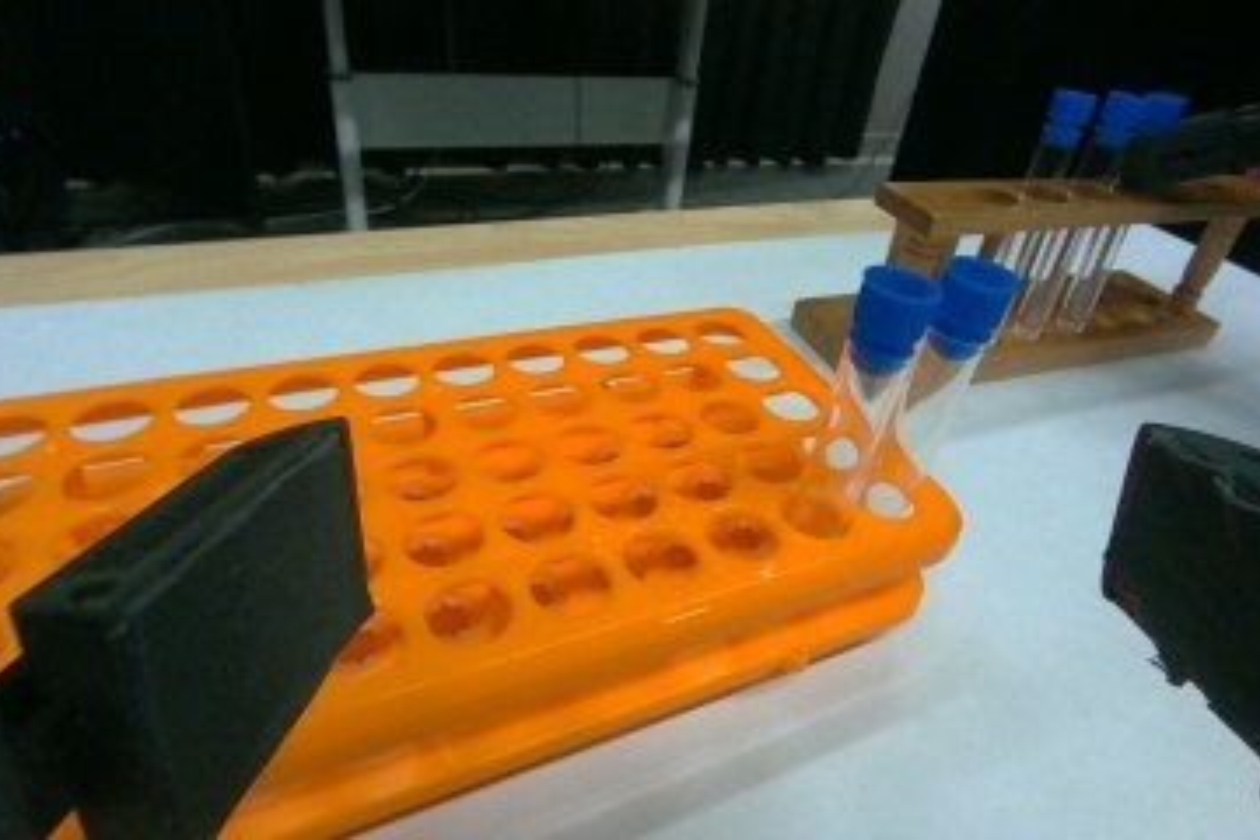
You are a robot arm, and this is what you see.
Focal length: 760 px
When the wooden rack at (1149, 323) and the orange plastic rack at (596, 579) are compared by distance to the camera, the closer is the orange plastic rack.
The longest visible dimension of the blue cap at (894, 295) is 2.3 centimeters.
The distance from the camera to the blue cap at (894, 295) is 15.2 centimeters.
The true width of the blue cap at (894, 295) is 1.4 centimeters.
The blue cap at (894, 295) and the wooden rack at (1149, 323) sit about 33.8 centimeters from each other.
